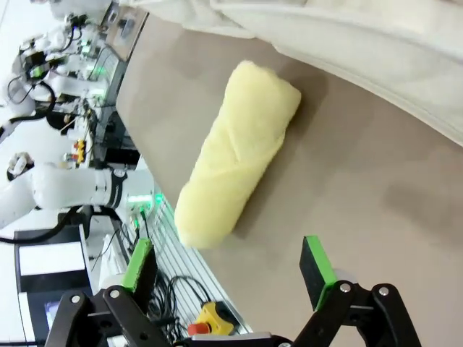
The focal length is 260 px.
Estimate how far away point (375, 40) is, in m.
0.12
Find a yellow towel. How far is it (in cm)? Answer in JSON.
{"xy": [244, 137], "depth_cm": 26.1}
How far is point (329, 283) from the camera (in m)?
0.10
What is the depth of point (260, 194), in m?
0.32
